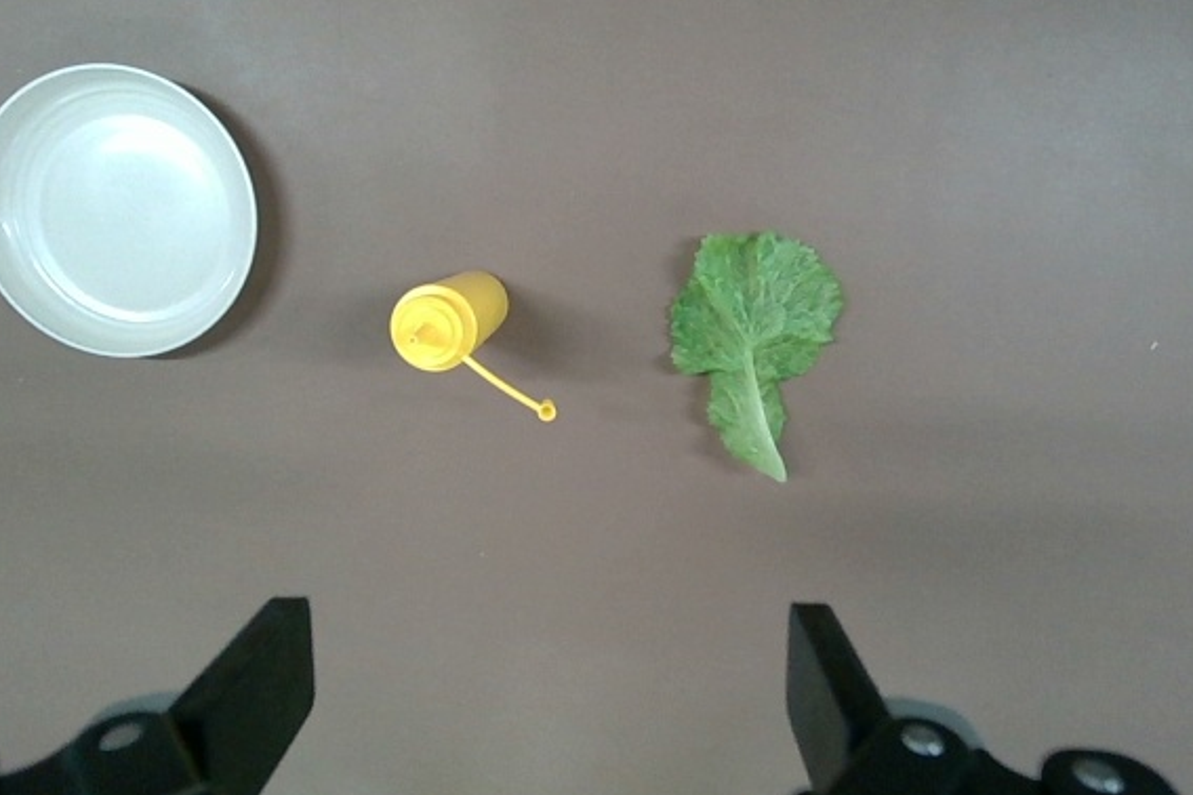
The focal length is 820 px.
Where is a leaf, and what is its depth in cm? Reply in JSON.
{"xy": [758, 306], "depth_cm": 56.2}
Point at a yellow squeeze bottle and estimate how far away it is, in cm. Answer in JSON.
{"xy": [445, 320], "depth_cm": 43.2}
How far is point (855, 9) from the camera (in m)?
0.551
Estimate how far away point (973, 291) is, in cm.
57.8
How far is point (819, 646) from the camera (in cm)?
12.9
